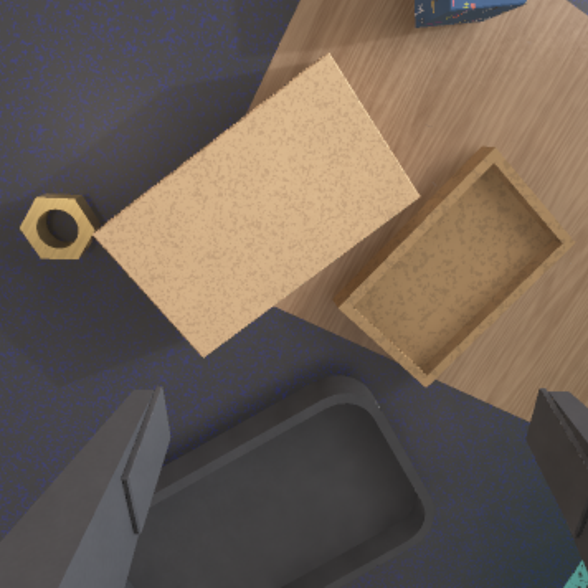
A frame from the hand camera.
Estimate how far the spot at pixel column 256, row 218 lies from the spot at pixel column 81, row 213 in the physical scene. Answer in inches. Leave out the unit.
4.3
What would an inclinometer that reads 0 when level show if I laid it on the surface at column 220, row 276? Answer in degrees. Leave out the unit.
0
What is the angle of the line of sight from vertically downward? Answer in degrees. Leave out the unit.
19
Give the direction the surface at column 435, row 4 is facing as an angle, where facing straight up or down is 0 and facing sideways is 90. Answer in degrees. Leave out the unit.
90
